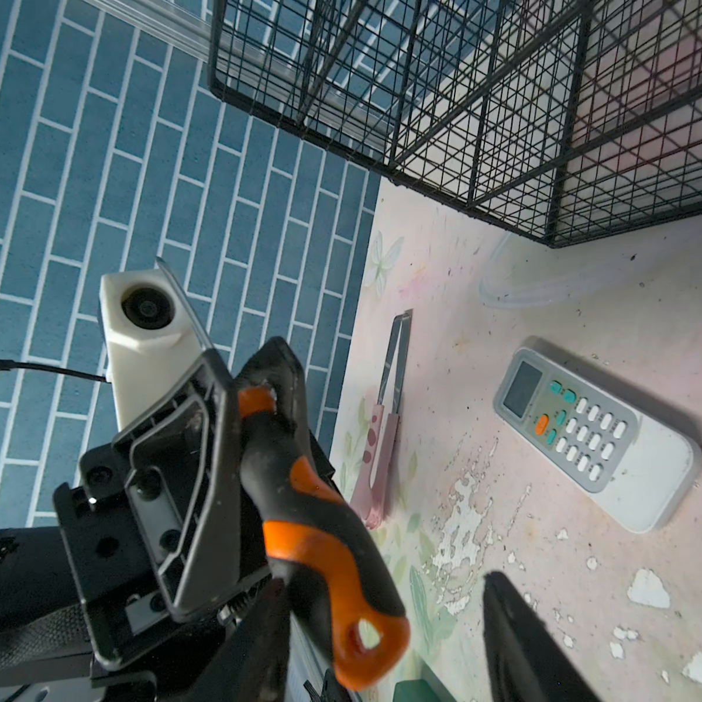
Question: How wide is the white plastic remote control, for grasping purposes? No need to be exact.
Answer: 0.05 meters

Question: Give an estimate of the overall length of the white plastic remote control. No need to be exact.
Answer: 0.13 meters

Question: Work out how far the white plastic remote control is from the camera's viewpoint. No need to be exact.
Answer: 0.21 meters

